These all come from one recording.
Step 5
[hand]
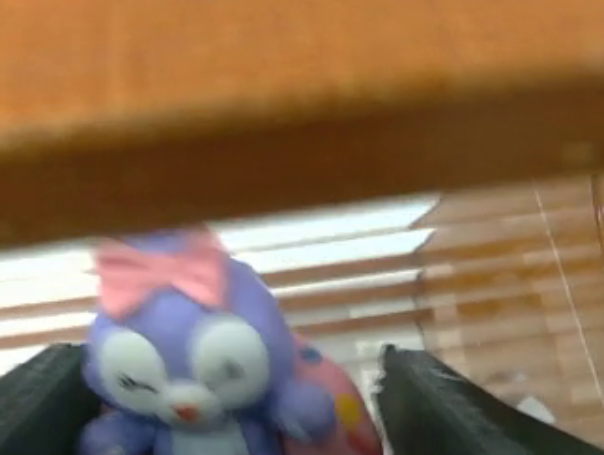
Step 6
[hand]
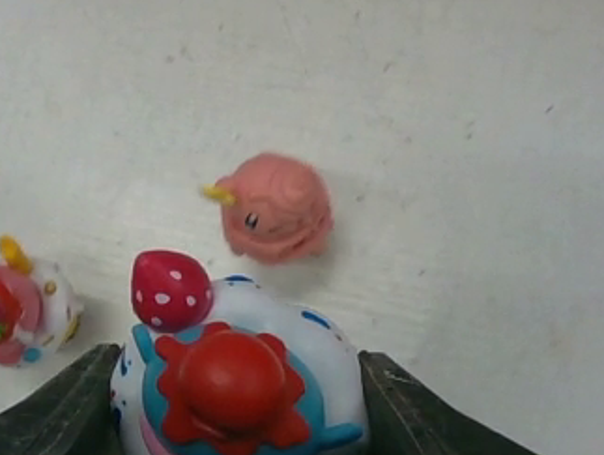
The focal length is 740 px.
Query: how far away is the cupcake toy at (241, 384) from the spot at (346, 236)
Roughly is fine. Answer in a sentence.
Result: That's roughly 0.20 meters.
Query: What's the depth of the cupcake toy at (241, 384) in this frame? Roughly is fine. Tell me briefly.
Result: 0.09 meters or so.
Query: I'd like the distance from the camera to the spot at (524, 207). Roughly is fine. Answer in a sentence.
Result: I'd say 0.29 meters.
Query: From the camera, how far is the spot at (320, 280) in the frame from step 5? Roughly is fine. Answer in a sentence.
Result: The spot at (320, 280) in the frame from step 5 sits about 0.32 meters away.
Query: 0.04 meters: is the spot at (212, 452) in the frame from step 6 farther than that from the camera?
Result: yes
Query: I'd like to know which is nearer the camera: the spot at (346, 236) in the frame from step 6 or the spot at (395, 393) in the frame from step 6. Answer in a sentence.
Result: It looks like the spot at (395, 393) in the frame from step 6 is nearer.
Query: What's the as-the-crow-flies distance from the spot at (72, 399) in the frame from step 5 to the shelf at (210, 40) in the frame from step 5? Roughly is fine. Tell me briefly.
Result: Approximately 0.11 meters.
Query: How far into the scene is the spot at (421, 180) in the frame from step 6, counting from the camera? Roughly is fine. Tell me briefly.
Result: 0.30 meters.
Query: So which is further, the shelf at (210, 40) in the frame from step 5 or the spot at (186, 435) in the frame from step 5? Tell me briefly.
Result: Farther: the spot at (186, 435) in the frame from step 5
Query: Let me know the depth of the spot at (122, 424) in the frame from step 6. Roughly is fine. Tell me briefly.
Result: About 0.12 meters.
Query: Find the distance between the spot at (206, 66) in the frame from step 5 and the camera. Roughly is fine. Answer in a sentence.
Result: I'd estimate 0.03 meters.
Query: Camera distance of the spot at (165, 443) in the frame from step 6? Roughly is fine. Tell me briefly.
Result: About 0.10 meters from the camera.
